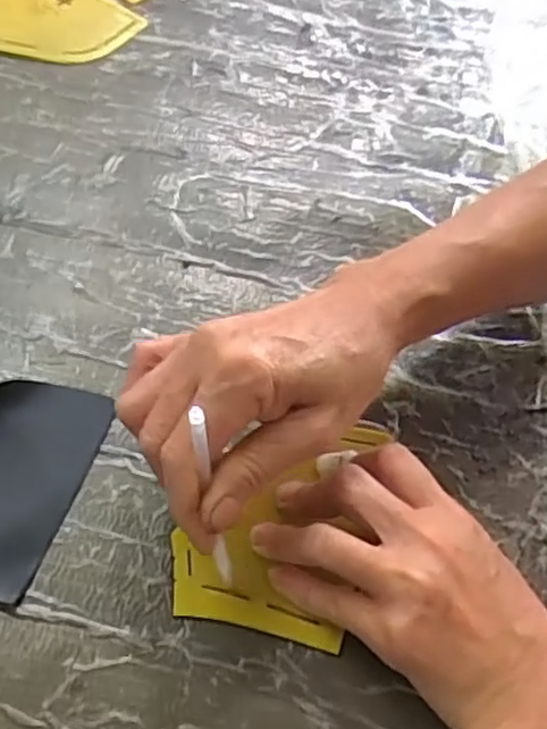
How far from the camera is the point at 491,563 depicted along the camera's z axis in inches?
11.66

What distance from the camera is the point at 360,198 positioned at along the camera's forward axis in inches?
17.27

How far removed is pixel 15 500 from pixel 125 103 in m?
0.26

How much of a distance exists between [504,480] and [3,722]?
25.4 cm

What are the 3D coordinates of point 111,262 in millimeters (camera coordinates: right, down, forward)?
(-91, -56, 403)

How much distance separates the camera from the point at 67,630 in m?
0.31

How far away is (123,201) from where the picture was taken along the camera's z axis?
0.42 meters

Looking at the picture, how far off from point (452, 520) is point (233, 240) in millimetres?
202

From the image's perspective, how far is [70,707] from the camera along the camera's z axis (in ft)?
0.97

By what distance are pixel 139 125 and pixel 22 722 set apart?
1.104ft

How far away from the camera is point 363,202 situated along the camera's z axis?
0.44m

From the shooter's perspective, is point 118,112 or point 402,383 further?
point 118,112

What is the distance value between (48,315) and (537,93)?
344 mm

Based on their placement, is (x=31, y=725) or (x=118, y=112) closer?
(x=31, y=725)

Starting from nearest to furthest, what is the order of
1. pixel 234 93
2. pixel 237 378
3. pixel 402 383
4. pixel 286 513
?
pixel 237 378, pixel 286 513, pixel 402 383, pixel 234 93

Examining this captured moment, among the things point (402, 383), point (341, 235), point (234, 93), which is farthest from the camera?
point (234, 93)

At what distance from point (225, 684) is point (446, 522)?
11.8 centimetres

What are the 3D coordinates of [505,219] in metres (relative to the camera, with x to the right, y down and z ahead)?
(0.103, -0.064, 0.335)

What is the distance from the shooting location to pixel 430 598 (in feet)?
0.91

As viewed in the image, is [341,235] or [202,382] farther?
[341,235]

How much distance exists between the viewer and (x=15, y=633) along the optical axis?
30.7 centimetres

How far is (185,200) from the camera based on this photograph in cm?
42.9

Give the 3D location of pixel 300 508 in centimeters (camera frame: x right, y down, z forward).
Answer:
(1.2, 6.6, 33.2)
